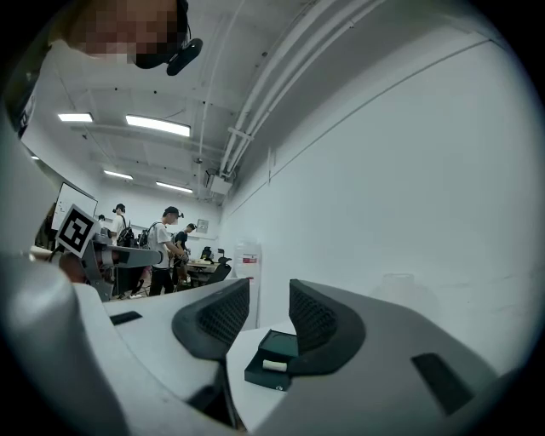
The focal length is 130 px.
distance to pixel [242, 196] minus distance to pixel [292, 125] (feet): 4.7
pixel [374, 150] observed depth (feet): 1.9
nearer the camera, pixel [189, 179] or pixel [217, 124]: pixel [217, 124]
camera range to pixel [263, 146] (feet): 7.7
